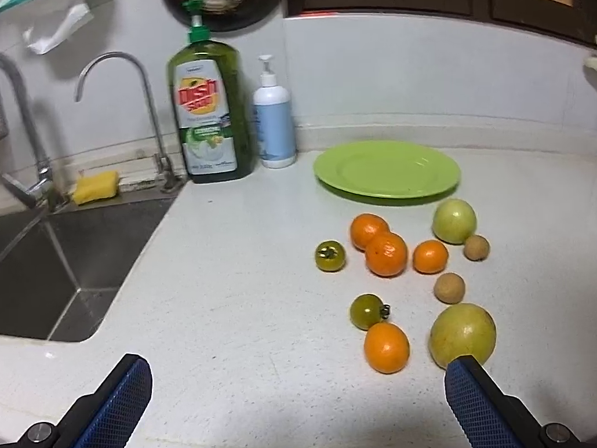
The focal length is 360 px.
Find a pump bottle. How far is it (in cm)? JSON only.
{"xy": [274, 124], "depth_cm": 53.4}
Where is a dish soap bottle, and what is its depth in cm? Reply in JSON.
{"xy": [210, 118], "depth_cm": 49.3}
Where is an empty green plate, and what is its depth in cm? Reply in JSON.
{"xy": [387, 168], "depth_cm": 53.7}
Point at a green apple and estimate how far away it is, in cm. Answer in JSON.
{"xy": [454, 221], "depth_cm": 34.9}
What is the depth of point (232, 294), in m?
0.334
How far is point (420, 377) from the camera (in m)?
0.240
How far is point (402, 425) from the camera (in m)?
0.211
